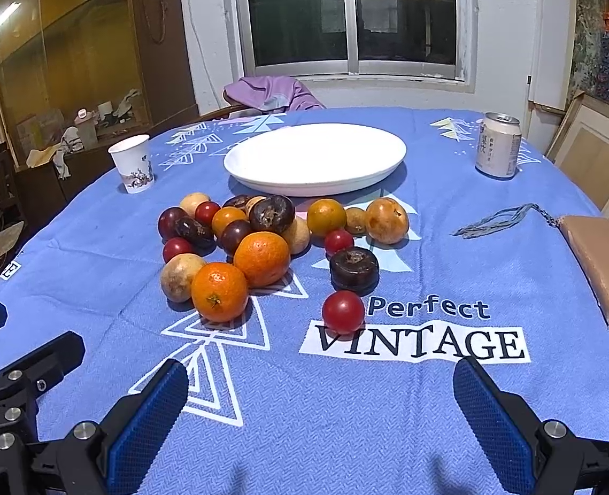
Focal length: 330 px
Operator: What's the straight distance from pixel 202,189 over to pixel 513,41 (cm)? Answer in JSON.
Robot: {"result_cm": 152.9}
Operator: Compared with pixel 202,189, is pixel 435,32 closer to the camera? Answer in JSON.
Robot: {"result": false}
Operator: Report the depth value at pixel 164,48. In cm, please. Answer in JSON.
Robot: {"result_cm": 119.9}
